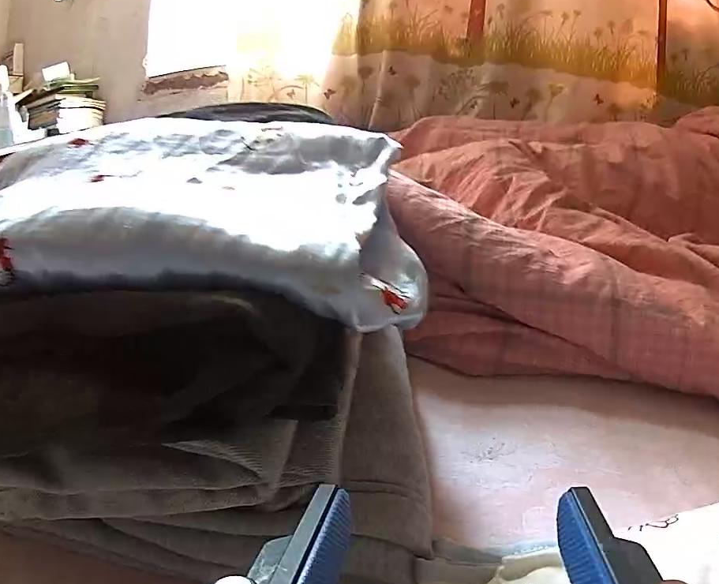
How far would I have to move to get from the surface at (x=380, y=568) to the rumpled salmon checked duvet @ (x=649, y=285) in a straight line? Give it in cm.
~29.7 centimeters
How much distance lies between the surface at (x=233, y=234) and the pink bed sheet @ (x=529, y=458), point to point? Give it in cm.
~21.8 centimeters
Find the depth of the rumpled salmon checked duvet @ (x=649, y=285). Give it in cm.
~33.0 centimeters
Report the depth value at the pink bed sheet @ (x=529, y=458). Give it in cm.
~26.9 centimeters
Is the surface at (x=533, y=344) nearer to the camera than the surface at (x=301, y=383), or the other way round?
The surface at (x=301, y=383)
